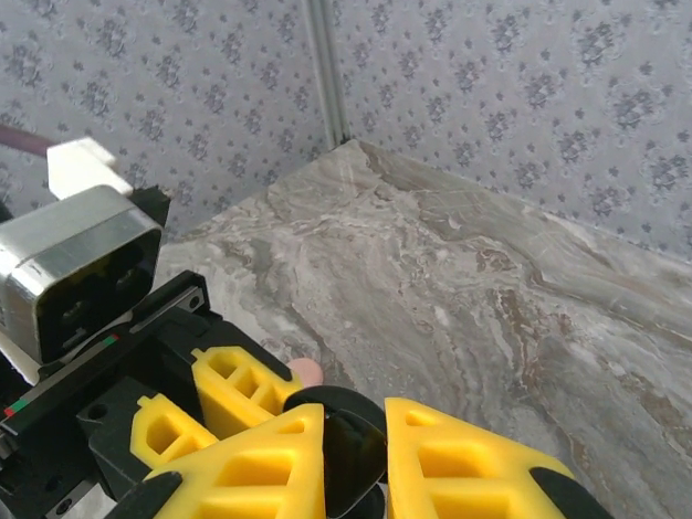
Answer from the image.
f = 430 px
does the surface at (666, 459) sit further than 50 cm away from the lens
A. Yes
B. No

B

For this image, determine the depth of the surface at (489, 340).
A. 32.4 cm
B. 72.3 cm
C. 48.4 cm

C

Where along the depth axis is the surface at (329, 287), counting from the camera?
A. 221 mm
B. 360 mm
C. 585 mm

C

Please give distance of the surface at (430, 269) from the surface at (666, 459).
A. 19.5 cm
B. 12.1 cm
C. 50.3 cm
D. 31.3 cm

D

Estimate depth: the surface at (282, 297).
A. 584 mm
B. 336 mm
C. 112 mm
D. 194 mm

A

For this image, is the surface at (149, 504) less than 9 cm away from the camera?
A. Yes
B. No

A

